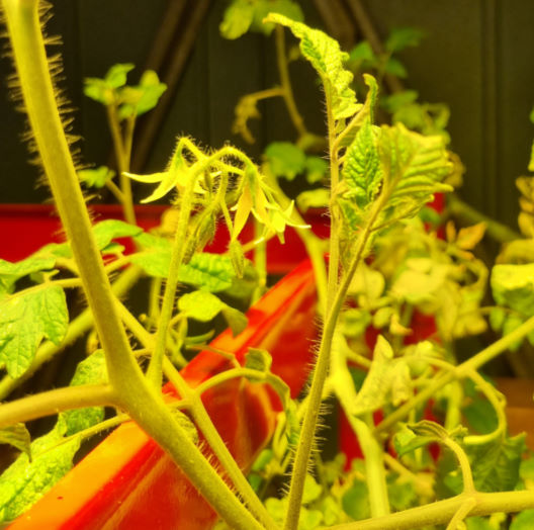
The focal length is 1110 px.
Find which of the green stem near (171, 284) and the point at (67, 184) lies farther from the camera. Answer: the green stem near (171, 284)
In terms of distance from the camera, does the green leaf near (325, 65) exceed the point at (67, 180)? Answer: yes
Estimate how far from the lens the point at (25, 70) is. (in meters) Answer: about 0.251m
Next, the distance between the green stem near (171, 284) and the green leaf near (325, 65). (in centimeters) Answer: about 7.8cm
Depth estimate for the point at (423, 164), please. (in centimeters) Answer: about 25.5cm
